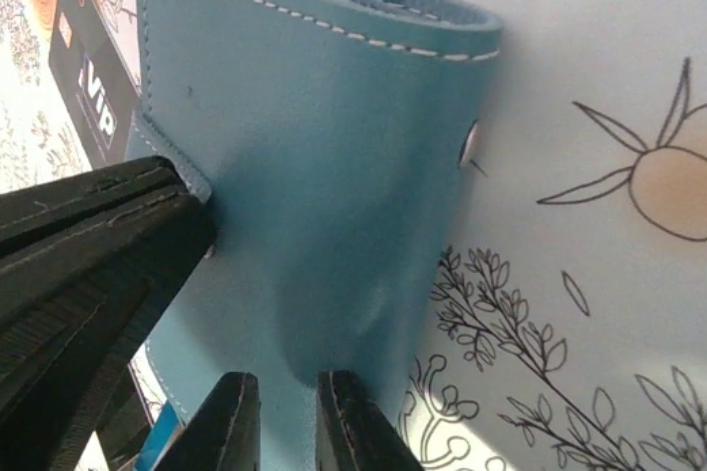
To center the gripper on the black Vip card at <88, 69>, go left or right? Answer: Left.
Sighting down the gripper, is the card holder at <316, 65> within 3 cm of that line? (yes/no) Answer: No.
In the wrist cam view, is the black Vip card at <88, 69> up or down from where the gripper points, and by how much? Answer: Up by 2.6 cm.
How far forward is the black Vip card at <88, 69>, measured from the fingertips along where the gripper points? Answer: 11.7 cm.
